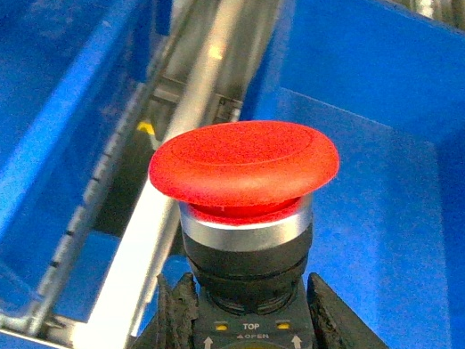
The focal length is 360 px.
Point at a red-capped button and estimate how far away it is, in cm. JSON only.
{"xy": [239, 168], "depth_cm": 6.7}
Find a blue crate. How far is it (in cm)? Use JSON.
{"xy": [429, 293], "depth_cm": 43.1}
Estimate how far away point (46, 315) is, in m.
0.34
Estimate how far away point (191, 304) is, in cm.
8.0
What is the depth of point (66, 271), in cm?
35.6
